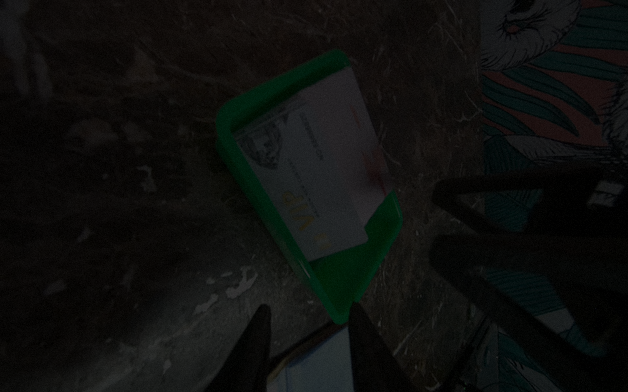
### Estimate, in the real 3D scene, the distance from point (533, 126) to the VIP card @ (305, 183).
60.6 centimetres

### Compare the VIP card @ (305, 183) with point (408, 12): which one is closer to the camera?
the VIP card @ (305, 183)

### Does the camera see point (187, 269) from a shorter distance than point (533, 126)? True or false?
true

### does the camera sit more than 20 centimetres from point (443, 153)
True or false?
true

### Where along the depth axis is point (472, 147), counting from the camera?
42.5 centimetres

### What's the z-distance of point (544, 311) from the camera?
48.3 centimetres

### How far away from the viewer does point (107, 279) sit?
9.7 centimetres

